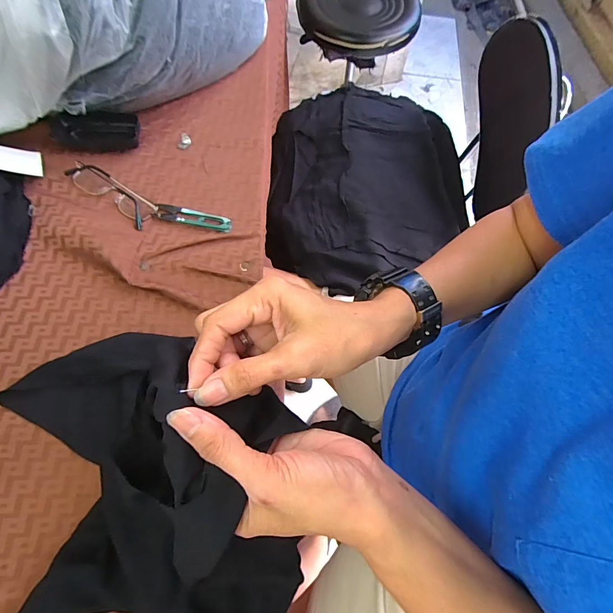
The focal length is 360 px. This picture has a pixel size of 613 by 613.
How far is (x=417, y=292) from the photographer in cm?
26.3

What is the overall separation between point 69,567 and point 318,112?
0.715 m

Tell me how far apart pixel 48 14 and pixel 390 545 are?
0.511 meters

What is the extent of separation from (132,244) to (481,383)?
0.402 meters

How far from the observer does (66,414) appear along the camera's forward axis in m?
0.359

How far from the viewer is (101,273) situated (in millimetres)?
423

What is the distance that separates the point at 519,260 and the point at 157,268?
1.257 feet

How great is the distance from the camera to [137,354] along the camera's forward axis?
1.233ft

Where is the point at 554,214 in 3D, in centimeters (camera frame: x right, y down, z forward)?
(18.6, -6.9, 26.8)

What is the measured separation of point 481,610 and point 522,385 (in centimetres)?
13.3

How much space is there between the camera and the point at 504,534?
23.4cm

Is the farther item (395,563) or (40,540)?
(40,540)

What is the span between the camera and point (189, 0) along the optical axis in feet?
1.415

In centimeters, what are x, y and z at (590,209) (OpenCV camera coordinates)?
(19.3, -6.6, 24.3)

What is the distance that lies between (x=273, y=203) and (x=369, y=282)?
406 mm

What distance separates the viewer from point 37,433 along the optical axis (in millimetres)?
354

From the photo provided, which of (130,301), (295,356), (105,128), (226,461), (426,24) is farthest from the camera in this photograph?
(426,24)

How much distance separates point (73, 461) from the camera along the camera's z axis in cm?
34.5

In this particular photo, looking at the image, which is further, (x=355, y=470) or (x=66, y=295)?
(x=66, y=295)

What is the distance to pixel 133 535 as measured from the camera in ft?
0.979

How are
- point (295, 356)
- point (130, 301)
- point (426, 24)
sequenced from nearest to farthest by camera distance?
1. point (295, 356)
2. point (130, 301)
3. point (426, 24)

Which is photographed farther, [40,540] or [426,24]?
[426,24]

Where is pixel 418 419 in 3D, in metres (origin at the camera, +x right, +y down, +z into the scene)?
(0.119, 0.120, 0.378)
